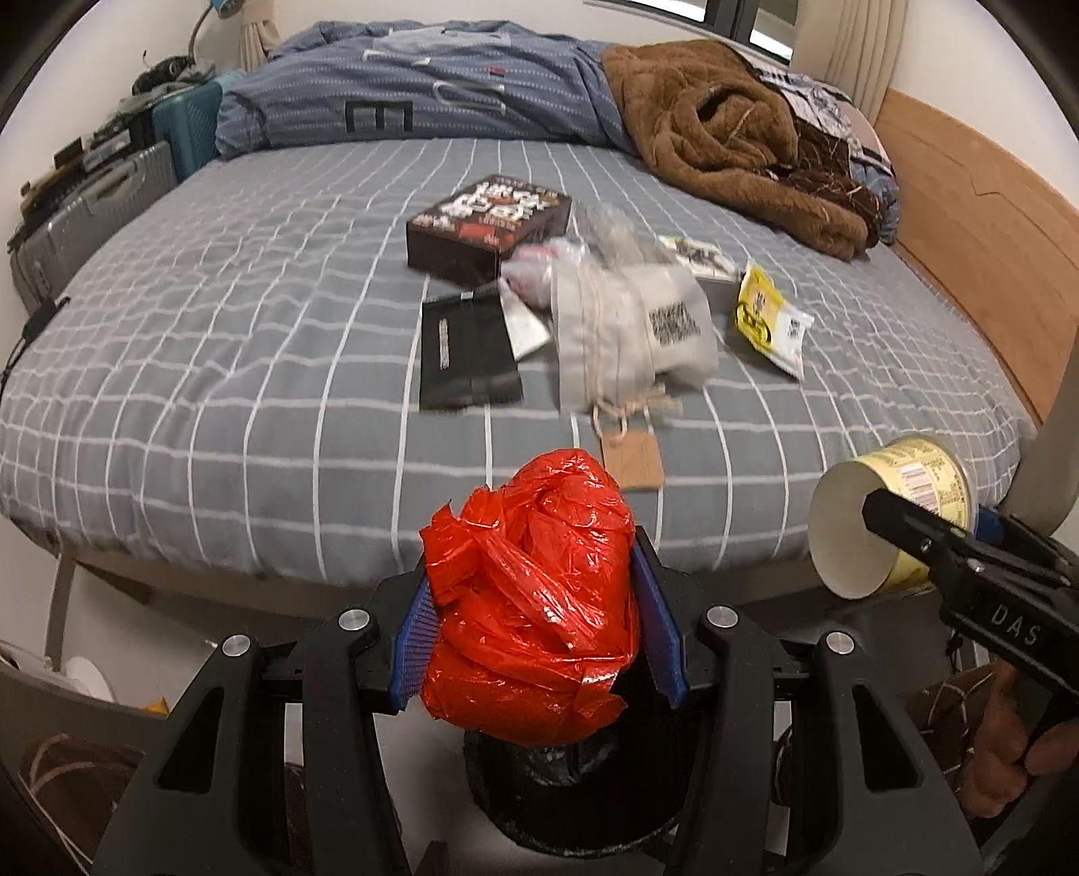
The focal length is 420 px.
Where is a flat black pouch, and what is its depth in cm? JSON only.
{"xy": [467, 351], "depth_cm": 26.1}
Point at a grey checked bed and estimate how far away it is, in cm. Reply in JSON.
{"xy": [202, 351], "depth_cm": 23.9}
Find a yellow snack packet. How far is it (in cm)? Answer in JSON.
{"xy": [769, 317], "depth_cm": 31.5}
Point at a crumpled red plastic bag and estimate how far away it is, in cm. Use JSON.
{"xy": [532, 598], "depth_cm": 9.1}
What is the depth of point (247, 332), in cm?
25.3
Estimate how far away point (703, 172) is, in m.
0.620
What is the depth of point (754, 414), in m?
0.260
